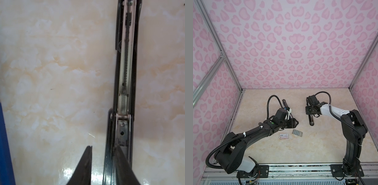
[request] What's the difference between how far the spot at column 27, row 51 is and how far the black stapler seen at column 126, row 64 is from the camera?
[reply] 5.4 centimetres.
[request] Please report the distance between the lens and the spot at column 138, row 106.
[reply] 13.0 centimetres.
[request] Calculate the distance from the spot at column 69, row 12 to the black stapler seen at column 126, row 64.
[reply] 11.7 centimetres.
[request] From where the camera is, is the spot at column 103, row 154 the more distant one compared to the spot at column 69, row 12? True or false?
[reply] False.
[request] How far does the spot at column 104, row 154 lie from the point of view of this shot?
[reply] 13.5 centimetres.
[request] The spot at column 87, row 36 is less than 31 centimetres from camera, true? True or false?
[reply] True.
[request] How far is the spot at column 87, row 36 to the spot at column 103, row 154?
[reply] 15.3 centimetres.
